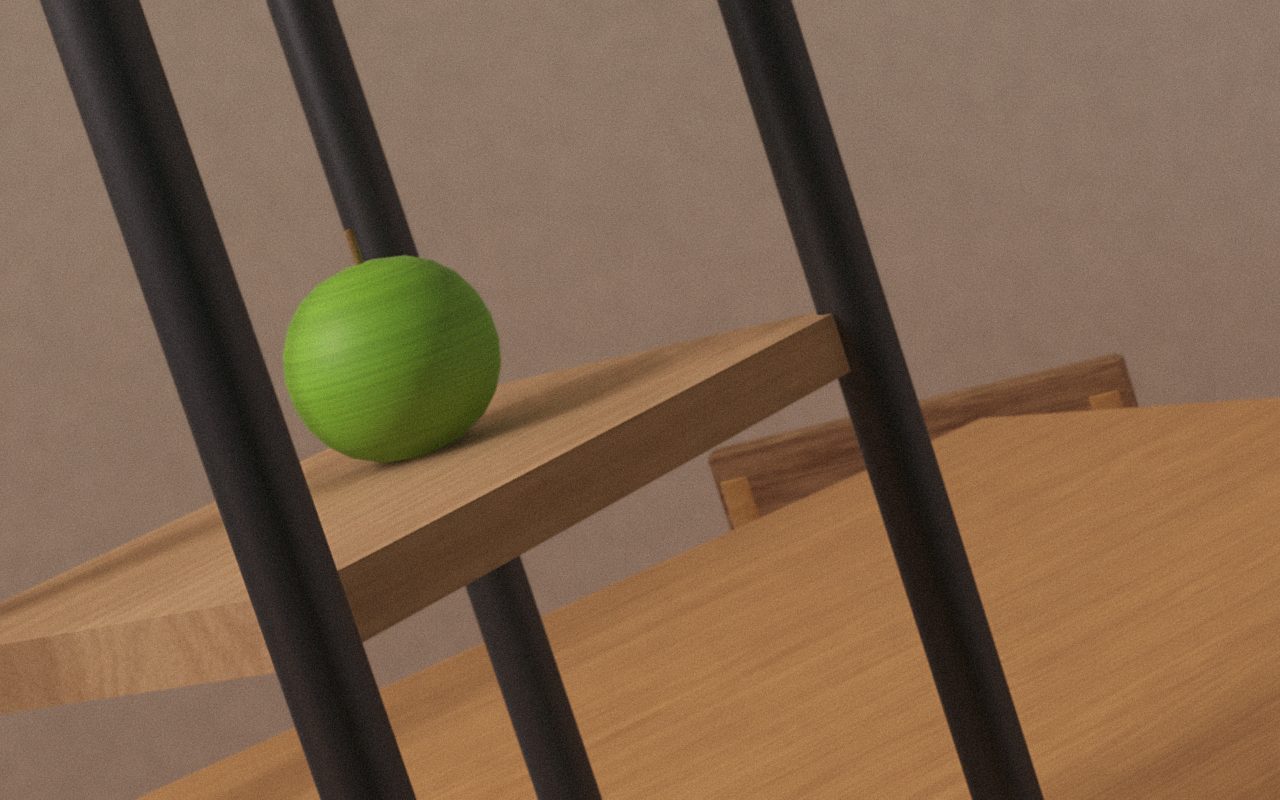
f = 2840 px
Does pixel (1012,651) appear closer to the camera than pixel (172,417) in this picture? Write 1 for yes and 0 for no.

1

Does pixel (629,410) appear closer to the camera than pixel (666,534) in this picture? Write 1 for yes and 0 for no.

1

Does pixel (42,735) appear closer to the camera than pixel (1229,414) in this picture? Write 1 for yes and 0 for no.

0

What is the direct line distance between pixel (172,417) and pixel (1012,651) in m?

distance from pixel (172,417) to pixel (1012,651) is roughly 2.78 metres

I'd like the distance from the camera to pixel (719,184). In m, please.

The distance from the camera to pixel (719,184) comes out to 4.21 metres.

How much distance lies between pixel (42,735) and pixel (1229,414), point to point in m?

The straight-line distance between pixel (42,735) and pixel (1229,414) is 2.58 metres.

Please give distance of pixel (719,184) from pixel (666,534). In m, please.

As the crow flies, pixel (719,184) to pixel (666,534) is 0.52 metres.

